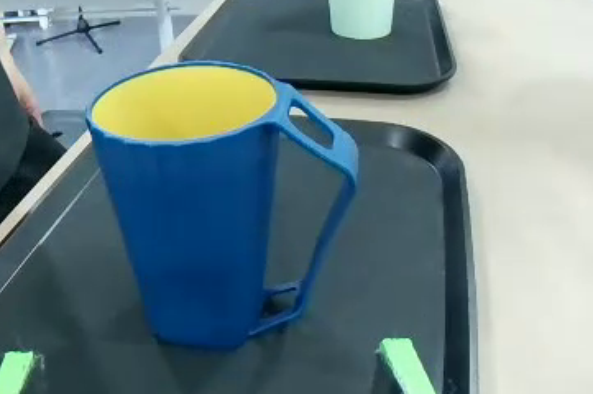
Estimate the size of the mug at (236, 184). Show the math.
Physical size: about 12.8 cm
Endpoints: (198, 62), (280, 326)
Size in pixels = sqrt((280 - 198)^2 + (326 - 62)^2) = 276 px
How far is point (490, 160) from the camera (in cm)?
39.0
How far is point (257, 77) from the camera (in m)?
0.237
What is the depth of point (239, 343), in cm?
26.9
